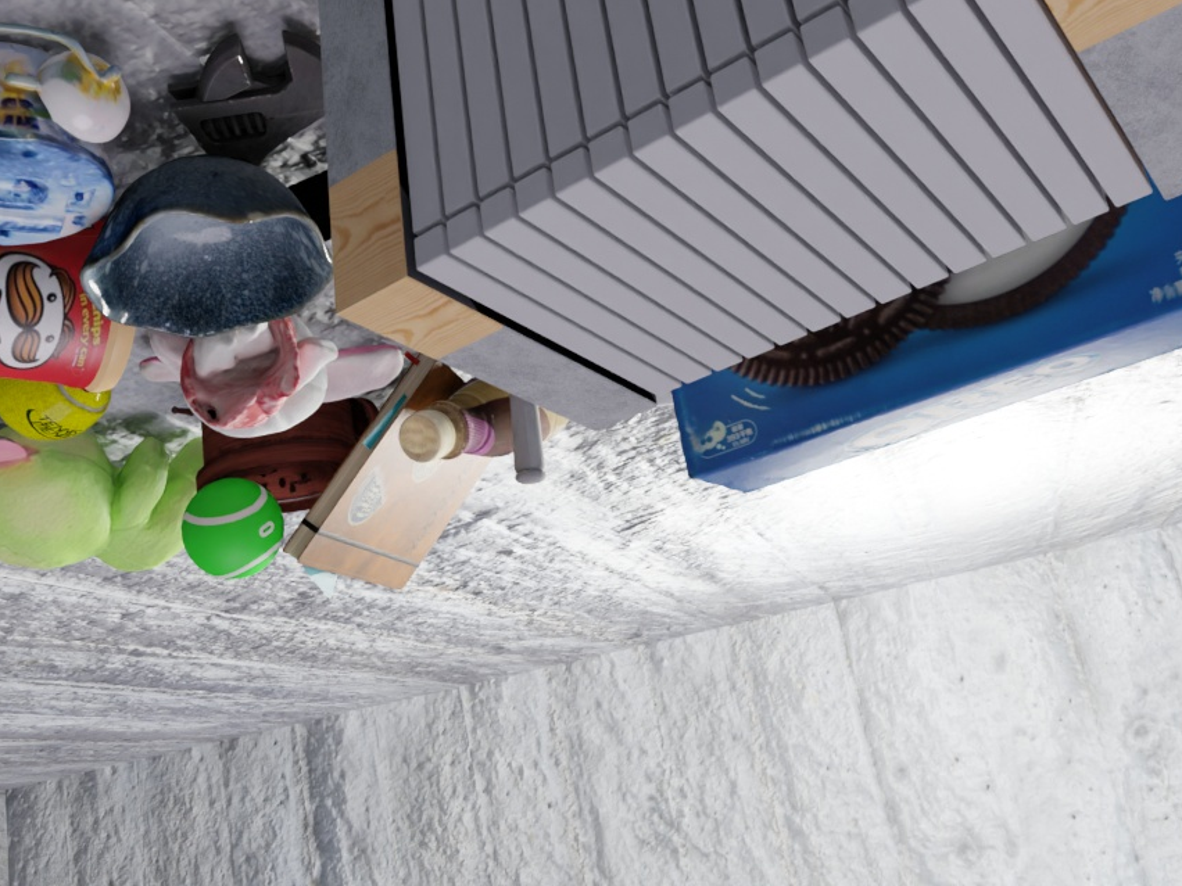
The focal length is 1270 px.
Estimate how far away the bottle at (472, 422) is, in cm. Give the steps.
Endpoints: (398, 436), (566, 420)
True size: about 11.4 cm
Size in pixels = sqrt((566 - 398)^2 + (436 - 420)^2) = 169 px
Distance from the camera = focal length * true size / size in pixels = 1270 * 11.4 / 169 = 85.7 cm
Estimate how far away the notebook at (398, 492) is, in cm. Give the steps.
Endpoints: (450, 369), (311, 570)
True size: about 17.8 cm
Size in pixels = sqrt((450 - 311)^2 + (570 - 369)^2) = 244 px
Distance from the camera = focal length * true size / size in pixels = 1270 * 17.8 / 244 = 92.6 cm
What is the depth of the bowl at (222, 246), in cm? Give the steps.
Endpoints: (81, 271), (332, 271)
True size: about 11.2 cm
Size in pixels = 332 - 81 = 251 px
Distance from the camera = focal length * true size / size in pixels = 1270 * 11.2 / 251 = 56.7 cm
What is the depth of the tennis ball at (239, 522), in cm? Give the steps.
Endpoints: (181, 527), (284, 527)
True size: about 6.6 cm
Size in pixels = 284 - 181 = 103 px
Distance from the camera = focal length * true size / size in pixels = 1270 * 6.6 / 103 = 81.4 cm
